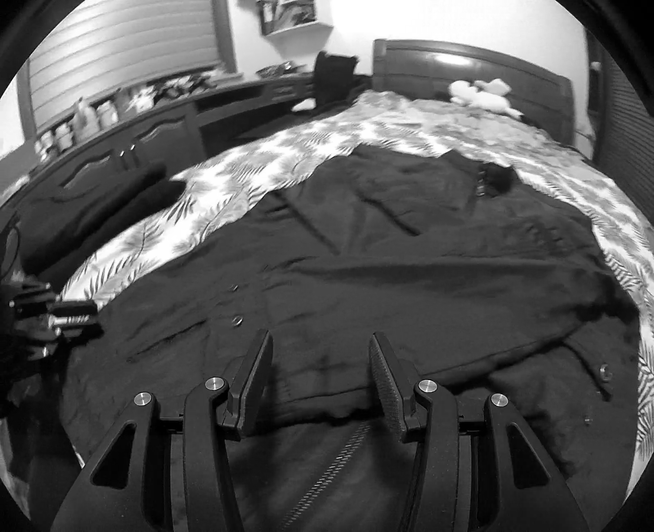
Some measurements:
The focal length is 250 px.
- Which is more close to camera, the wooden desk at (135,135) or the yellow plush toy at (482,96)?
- the wooden desk
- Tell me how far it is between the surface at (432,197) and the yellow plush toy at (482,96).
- approx. 54.9 inches
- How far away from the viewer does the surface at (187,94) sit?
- approx. 41.0 inches
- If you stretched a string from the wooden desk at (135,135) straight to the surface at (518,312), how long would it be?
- approx. 48.9 inches
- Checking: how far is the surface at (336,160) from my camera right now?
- approx. 15.2 inches
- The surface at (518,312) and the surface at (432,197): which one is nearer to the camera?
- the surface at (518,312)
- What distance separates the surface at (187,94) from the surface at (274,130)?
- approx. 24.2 inches
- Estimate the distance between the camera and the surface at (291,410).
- approx. 4.6 inches
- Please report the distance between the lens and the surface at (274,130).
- approx. 46.4 inches
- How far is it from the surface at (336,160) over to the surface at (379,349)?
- approx. 14.0 inches
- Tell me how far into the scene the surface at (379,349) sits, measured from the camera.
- approx. 4.0 inches
